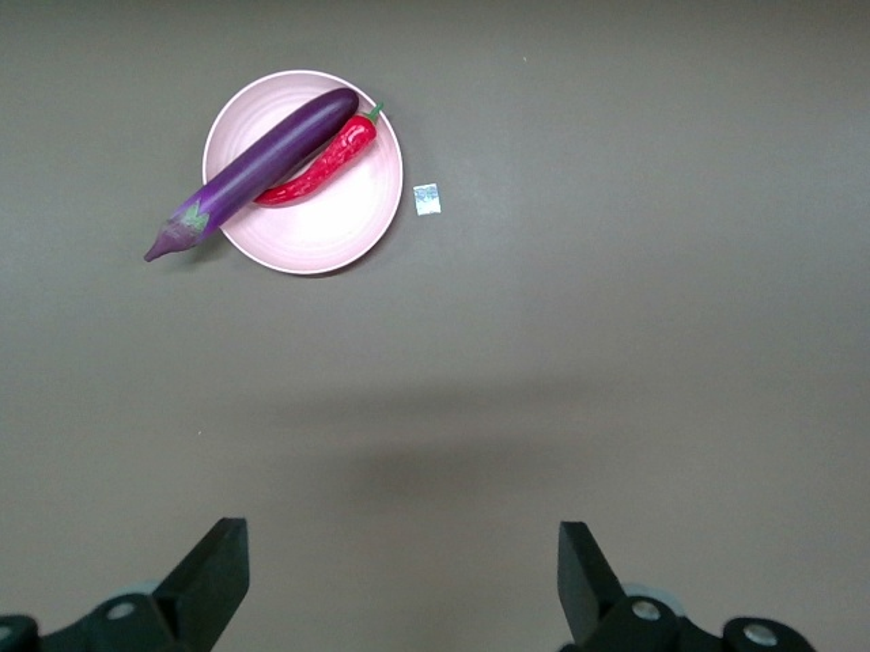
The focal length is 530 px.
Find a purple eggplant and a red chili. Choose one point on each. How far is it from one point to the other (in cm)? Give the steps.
Purple eggplant: at (303, 132), depth ≈ 50.2 cm
Red chili: at (358, 132), depth ≈ 51.4 cm
Offset across the image ≈ 5.1 cm
Depth offset = 51.4 - 50.2 = 1.2 cm
Straight-line distance = √(offset across the image² + depth offset²) = √(5.1² + 1.2²) = 5.2 cm
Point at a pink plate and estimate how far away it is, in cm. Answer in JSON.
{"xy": [313, 237], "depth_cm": 54.7}
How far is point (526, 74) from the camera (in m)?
0.535
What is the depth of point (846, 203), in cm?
54.6
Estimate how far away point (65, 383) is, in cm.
56.4
